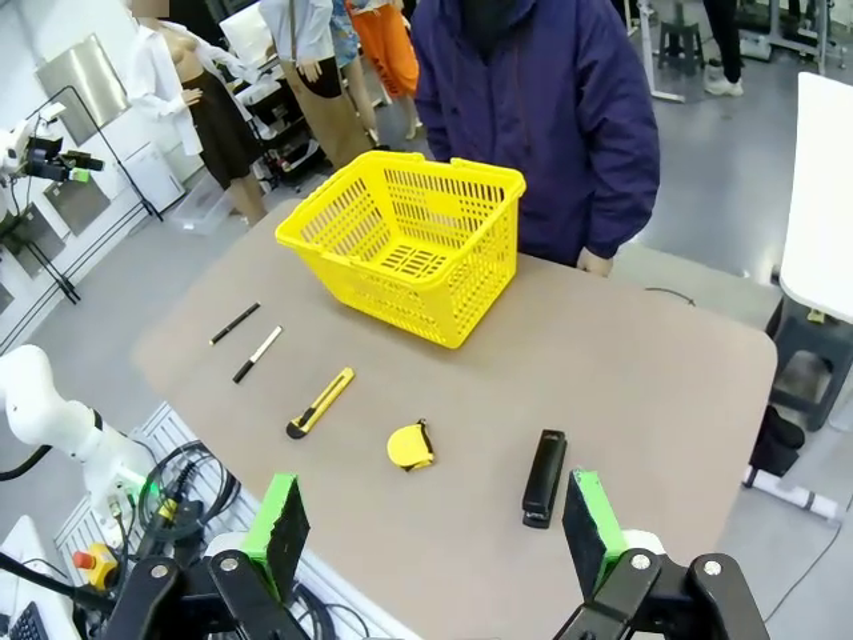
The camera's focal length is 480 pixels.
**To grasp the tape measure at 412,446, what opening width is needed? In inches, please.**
2.3 in.

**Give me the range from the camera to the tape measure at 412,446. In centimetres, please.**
63.6 cm.

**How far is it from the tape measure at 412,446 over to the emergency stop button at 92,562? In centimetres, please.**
73.6 cm.

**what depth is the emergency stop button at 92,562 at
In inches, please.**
28.9 in.

